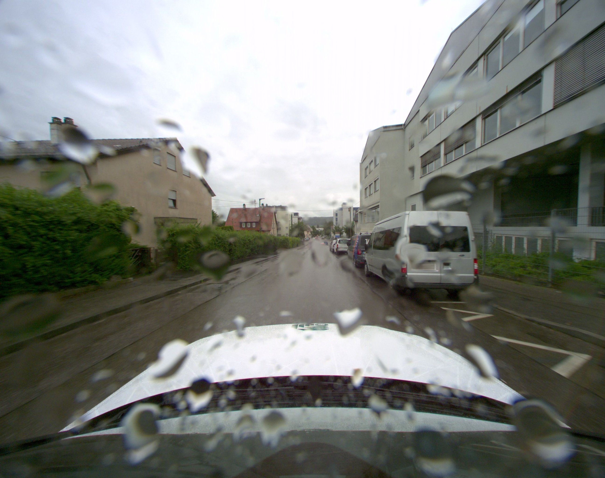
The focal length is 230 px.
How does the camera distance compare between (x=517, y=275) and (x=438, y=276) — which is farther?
(x=517, y=275)

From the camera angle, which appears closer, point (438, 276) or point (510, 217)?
point (438, 276)

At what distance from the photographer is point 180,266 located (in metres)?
10.8

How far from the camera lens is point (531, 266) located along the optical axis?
7.35 m

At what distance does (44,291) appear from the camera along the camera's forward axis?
5.49 m

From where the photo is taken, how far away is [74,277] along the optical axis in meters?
6.02

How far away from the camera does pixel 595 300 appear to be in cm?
502

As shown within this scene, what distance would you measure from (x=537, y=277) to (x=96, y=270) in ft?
43.6

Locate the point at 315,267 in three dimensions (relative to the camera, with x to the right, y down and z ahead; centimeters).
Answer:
(49, 168, 1298)

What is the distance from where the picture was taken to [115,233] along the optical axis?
705 centimetres

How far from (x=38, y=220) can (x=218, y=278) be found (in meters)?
5.53

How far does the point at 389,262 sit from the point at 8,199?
875 cm

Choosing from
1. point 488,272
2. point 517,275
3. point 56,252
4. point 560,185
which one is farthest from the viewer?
point 560,185

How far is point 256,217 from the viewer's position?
5110 centimetres

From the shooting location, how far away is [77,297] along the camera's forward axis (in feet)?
19.1

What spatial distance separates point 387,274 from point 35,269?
870cm

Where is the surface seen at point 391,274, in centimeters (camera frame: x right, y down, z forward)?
(238, 102, 637)

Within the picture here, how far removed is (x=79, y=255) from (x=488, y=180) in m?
23.4

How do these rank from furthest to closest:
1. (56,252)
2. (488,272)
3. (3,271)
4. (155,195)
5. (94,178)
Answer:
(155,195) → (94,178) → (488,272) → (56,252) → (3,271)

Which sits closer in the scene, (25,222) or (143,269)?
(25,222)

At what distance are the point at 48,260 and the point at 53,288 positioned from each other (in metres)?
0.89

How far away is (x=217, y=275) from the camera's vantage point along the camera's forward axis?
33.4ft

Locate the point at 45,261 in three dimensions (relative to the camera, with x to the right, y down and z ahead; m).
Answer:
(-5.87, 0.54, 5.09)
